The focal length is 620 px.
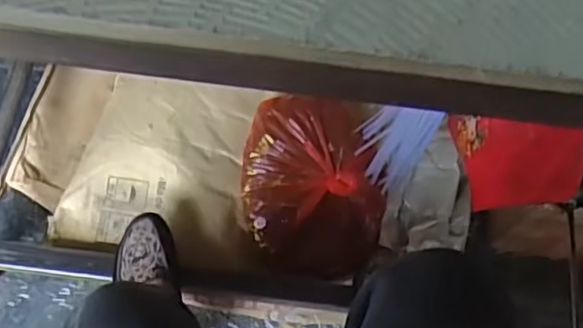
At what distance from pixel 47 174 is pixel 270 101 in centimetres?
43.4

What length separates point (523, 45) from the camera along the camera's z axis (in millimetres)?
318

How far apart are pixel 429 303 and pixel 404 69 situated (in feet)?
0.69

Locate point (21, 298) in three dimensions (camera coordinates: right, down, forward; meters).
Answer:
(-0.452, 0.225, 1.035)

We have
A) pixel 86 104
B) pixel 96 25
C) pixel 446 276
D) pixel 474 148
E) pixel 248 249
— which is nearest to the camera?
pixel 96 25

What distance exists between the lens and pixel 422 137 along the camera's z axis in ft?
2.90

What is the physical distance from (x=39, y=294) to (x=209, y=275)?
29.7cm

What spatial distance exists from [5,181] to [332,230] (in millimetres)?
595

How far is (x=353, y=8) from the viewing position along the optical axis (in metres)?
0.32

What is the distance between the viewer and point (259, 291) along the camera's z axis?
0.99 meters

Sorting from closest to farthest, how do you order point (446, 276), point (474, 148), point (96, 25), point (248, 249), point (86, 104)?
point (96, 25) < point (446, 276) < point (474, 148) < point (248, 249) < point (86, 104)

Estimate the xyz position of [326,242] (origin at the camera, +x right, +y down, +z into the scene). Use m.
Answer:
(0.057, 0.127, 1.008)

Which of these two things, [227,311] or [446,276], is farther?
[227,311]

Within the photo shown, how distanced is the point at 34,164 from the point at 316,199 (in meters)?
0.53

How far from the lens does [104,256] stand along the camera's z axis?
0.97 meters

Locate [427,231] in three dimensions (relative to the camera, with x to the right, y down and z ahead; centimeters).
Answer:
(23.7, 11.7, 108.7)

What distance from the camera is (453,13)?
32.4cm

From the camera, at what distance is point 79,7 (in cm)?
30.9

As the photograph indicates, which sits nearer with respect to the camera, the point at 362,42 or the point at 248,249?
the point at 362,42

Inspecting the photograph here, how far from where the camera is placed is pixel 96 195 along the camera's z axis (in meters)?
1.00

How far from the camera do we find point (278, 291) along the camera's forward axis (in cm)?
98.0

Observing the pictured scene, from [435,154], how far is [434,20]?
33.53 inches

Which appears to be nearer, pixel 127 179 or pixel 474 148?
pixel 474 148
